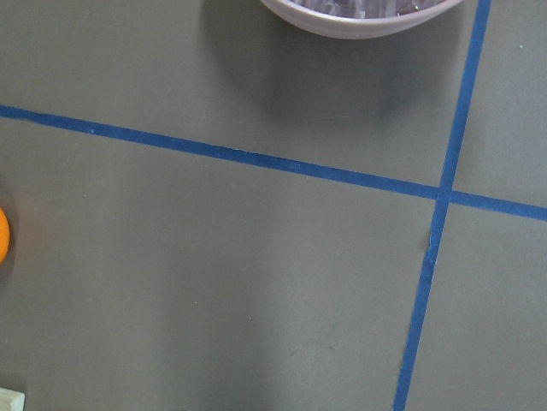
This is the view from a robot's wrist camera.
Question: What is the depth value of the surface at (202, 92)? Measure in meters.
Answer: About 0.320 meters

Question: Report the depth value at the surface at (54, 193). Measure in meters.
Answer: About 0.327 meters

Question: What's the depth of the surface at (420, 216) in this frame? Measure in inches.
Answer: About 12.5 inches

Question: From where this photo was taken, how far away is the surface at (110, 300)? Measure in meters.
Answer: About 0.328 meters

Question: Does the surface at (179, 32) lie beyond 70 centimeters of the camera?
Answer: No

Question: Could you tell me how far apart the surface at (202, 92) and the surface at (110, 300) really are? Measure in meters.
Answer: About 0.188 meters

